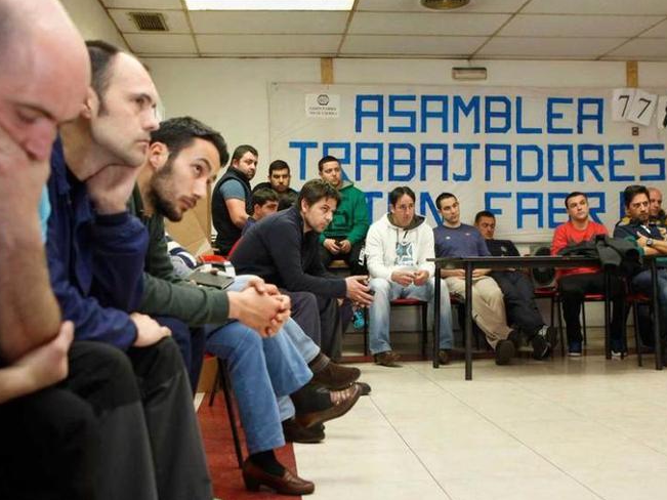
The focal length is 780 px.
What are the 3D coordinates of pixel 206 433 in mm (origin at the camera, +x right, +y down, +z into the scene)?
(-475, 688, 2927)

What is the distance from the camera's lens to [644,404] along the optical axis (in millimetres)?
3454

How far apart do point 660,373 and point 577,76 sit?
3155 millimetres

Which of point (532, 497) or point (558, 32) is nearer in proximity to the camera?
point (532, 497)

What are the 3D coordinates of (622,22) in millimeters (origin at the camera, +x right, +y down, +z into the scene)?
(2090, -1649, 5679)

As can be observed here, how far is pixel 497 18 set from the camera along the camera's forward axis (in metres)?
5.58

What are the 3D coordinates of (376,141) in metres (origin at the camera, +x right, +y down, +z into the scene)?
(0.36, -0.90, 6.54)

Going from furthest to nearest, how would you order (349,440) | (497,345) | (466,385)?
(497,345), (466,385), (349,440)

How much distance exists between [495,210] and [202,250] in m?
3.72

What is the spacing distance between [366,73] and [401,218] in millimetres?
1713

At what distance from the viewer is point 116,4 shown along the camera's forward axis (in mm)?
5170

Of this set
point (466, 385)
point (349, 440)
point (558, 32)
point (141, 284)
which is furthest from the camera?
point (558, 32)

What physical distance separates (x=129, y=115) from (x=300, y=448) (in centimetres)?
166

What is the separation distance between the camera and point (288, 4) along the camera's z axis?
5247mm

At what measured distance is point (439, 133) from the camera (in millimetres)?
6606

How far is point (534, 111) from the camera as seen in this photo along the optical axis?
21.9 feet

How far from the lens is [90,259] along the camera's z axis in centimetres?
129

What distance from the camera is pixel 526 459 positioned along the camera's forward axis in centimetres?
245

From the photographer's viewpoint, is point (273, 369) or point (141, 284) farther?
point (273, 369)

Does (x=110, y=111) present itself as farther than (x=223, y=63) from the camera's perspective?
No

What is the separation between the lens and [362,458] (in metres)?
2.51

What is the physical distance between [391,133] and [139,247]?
211 inches

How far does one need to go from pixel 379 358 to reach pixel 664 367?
1.72m
